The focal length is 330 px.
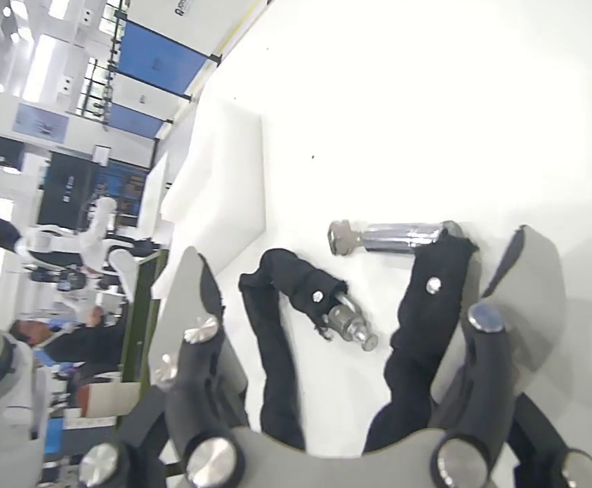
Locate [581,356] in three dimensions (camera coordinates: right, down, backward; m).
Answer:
(0.098, 0.039, -0.099)

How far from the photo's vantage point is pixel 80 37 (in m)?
5.62

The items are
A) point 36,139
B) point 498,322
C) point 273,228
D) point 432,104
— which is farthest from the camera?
point 36,139

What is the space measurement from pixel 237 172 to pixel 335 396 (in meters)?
0.24

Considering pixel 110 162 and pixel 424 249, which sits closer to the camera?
pixel 424 249

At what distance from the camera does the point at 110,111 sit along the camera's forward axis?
526.8 centimetres

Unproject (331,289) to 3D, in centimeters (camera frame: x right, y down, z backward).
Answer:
(2.2, 2.9, -20.6)

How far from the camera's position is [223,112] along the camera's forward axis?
0.37 meters

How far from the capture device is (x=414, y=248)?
155 mm

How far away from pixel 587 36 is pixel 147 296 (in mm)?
1110

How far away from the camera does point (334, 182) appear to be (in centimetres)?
24.4

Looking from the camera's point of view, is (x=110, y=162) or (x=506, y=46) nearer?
(x=506, y=46)

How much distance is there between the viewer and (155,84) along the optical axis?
14.792 ft

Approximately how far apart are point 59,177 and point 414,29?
574.8 centimetres

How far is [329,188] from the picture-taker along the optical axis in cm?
24.9

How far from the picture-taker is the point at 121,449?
0.07 m

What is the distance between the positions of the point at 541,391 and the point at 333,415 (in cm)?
12.6
